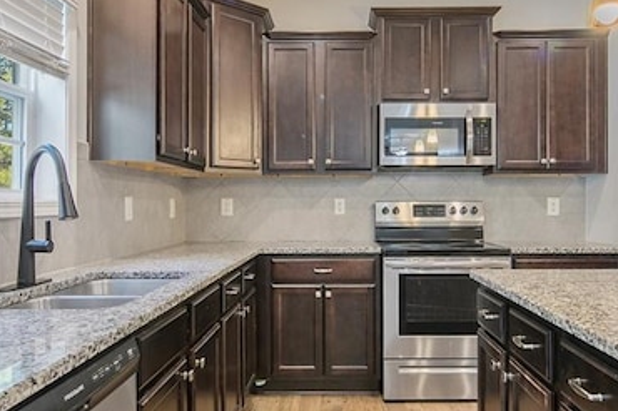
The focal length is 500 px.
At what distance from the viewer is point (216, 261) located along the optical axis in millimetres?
2545

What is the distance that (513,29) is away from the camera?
366 cm

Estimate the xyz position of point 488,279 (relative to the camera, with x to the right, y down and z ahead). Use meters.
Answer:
(0.68, 0.28, 1.84)

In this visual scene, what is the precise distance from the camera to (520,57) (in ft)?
11.2

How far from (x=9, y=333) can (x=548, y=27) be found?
393cm

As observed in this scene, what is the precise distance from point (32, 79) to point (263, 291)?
176 cm

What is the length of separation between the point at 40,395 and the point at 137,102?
66.6 inches

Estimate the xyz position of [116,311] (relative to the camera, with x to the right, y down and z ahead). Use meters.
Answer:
(-0.52, 0.29, 1.40)

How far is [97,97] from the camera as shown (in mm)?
2401

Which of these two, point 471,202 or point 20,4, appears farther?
point 471,202

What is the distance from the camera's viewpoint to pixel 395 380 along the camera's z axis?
313 centimetres

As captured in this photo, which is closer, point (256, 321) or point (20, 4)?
point (20, 4)

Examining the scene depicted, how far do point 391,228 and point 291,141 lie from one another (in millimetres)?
992

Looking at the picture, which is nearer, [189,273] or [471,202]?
[189,273]

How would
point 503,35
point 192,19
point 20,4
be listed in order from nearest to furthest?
point 20,4, point 192,19, point 503,35

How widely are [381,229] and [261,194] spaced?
96 centimetres

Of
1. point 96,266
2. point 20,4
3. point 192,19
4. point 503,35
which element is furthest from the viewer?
point 503,35

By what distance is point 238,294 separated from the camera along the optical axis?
8.84ft

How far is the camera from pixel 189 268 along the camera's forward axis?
2.28 metres

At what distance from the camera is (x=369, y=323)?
3.21 m

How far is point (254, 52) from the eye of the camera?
3.40m

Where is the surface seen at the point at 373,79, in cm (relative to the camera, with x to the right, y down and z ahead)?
(46, -88, 347)

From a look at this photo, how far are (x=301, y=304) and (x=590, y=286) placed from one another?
1927 mm
